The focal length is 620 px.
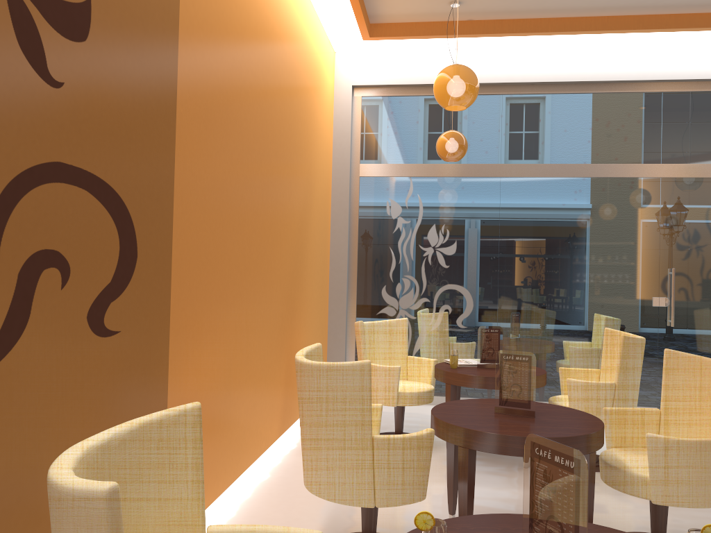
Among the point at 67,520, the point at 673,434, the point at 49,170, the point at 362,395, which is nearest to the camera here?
the point at 67,520

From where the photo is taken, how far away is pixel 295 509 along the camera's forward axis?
364 cm

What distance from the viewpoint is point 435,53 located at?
6.70m

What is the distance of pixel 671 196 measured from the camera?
642 cm

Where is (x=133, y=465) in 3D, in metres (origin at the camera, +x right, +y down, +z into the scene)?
(-0.56, 0.51, 1.56)

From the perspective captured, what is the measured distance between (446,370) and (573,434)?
6.21 ft

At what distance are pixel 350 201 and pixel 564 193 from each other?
231cm

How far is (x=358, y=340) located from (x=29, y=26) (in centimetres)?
367

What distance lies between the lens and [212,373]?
3.39m

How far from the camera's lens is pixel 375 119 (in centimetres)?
687

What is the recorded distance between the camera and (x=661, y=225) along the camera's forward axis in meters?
6.43

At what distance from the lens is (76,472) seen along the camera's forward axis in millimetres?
1278

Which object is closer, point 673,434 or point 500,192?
point 673,434

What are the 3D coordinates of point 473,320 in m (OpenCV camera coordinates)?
(1.28, 0.59, 6.68)

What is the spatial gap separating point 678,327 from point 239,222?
16.1ft

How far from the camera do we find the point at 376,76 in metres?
6.79

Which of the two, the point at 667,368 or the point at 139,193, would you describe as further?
the point at 667,368

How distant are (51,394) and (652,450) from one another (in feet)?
8.45

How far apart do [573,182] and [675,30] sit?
1703 mm

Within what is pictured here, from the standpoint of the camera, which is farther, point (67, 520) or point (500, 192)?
point (500, 192)

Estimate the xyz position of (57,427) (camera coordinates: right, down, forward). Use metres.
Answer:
(-0.98, 0.53, 2.02)

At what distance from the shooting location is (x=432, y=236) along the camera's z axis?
6.76m

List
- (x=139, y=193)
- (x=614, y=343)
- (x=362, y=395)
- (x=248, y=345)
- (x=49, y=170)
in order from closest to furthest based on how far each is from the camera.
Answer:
(x=49, y=170) < (x=139, y=193) < (x=362, y=395) < (x=248, y=345) < (x=614, y=343)
